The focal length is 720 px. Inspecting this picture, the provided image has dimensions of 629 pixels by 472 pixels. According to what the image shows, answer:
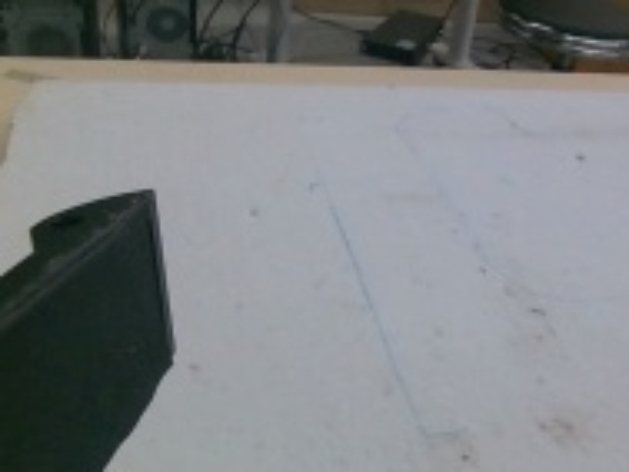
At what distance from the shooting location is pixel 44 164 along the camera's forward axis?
1.098 ft

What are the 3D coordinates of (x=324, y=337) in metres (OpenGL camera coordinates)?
(0.004, -0.034, -0.250)

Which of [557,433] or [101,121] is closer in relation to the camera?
[557,433]

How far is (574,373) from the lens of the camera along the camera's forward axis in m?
0.238

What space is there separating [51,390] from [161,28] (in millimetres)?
1711

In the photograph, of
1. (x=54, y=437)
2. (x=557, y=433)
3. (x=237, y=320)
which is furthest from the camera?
(x=237, y=320)

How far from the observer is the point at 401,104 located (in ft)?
1.358

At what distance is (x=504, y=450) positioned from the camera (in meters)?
0.212

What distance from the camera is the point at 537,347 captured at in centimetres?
24.9

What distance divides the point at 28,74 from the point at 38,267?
1.377 feet

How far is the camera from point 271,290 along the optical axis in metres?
0.269

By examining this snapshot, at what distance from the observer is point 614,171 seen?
36.3cm

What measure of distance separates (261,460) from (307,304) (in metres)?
0.068

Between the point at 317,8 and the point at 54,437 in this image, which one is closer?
the point at 54,437

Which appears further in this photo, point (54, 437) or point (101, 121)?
point (101, 121)

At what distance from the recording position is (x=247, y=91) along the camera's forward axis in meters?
0.415

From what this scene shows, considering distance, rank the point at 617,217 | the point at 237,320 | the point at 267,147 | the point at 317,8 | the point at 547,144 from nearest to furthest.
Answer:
the point at 237,320
the point at 617,217
the point at 267,147
the point at 547,144
the point at 317,8

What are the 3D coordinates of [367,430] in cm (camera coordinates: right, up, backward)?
(1.6, -5.7, -21.7)

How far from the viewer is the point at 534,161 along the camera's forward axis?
0.367 m

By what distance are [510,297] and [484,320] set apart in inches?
0.74

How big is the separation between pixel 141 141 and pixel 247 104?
6.9 centimetres

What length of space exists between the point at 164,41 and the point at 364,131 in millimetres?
1421

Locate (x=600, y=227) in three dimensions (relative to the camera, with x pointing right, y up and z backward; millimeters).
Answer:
(131, 3, -316)
